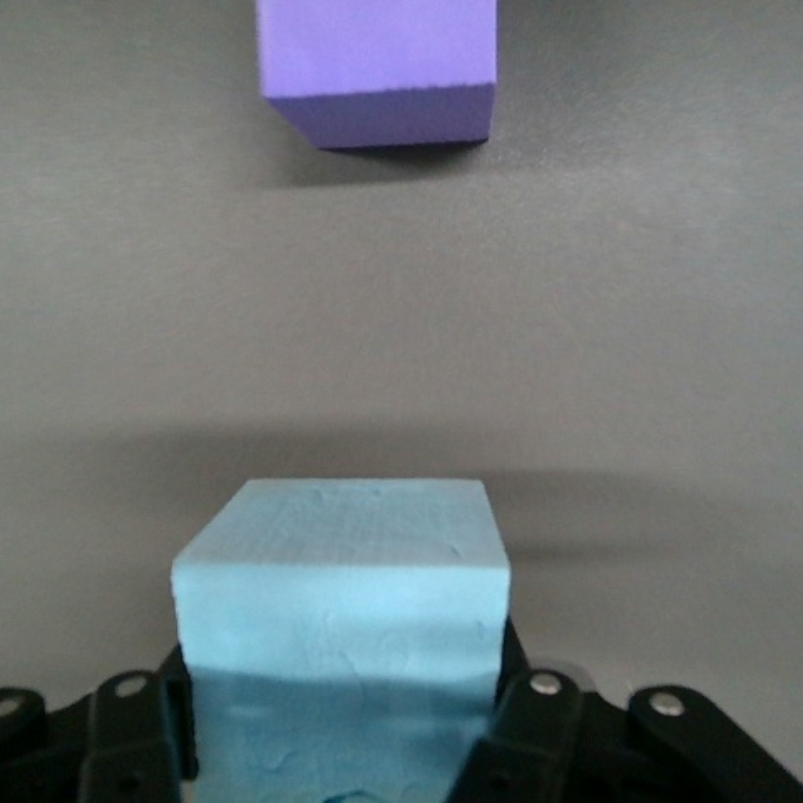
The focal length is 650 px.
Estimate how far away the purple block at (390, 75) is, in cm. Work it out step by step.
Real size: about 5.8 cm
Edge pixels: (260, 75), (496, 75)
Apparent size = 496 - 260 = 236 px
Depth = focal length * real size / apparent size = 650 * 5.8 / 236 = 16.0 cm
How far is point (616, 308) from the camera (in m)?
0.217
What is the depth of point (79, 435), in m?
0.247
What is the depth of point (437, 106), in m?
0.174
